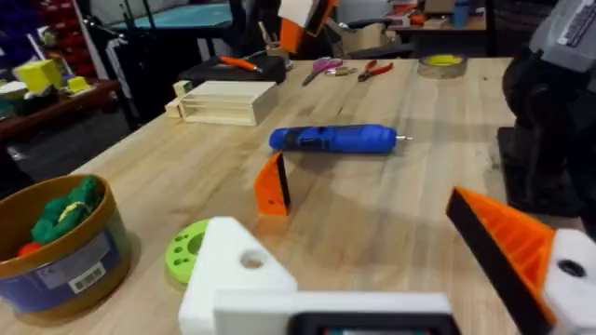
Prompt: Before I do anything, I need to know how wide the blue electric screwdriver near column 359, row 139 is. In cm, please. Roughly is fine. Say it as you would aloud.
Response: Four centimetres

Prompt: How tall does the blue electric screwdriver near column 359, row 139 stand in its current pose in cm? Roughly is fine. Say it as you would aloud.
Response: Four centimetres

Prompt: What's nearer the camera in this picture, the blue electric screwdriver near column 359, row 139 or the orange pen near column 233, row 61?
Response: The blue electric screwdriver

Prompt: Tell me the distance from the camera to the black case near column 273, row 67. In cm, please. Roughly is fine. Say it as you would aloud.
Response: Eighty-two centimetres

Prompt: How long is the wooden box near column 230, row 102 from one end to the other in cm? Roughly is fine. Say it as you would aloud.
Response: Twenty-one centimetres

